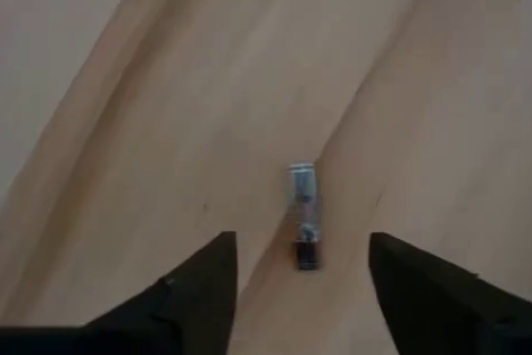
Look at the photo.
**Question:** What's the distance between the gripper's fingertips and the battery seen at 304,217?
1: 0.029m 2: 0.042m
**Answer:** 2

